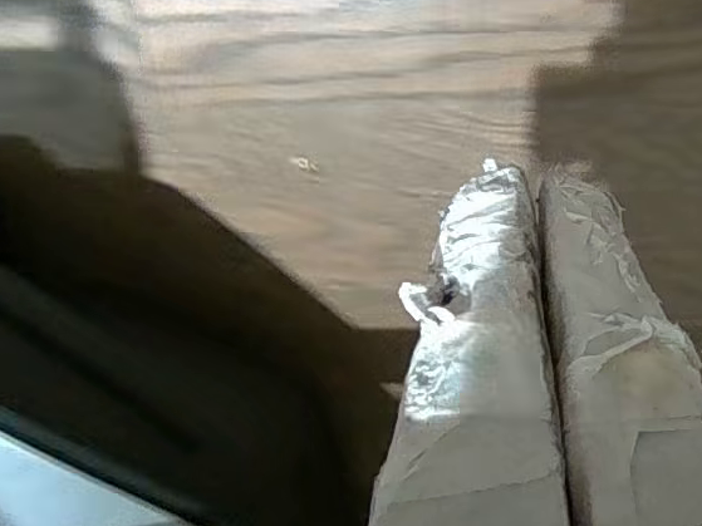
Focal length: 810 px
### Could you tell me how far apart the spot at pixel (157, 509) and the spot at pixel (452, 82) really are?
~30 centimetres

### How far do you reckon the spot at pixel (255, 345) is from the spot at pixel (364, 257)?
~11 centimetres

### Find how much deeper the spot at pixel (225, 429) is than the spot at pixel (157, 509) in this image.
~6 centimetres

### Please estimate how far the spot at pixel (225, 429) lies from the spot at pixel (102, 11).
~27 centimetres

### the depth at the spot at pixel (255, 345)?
~60 centimetres

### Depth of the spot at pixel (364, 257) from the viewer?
~56 centimetres

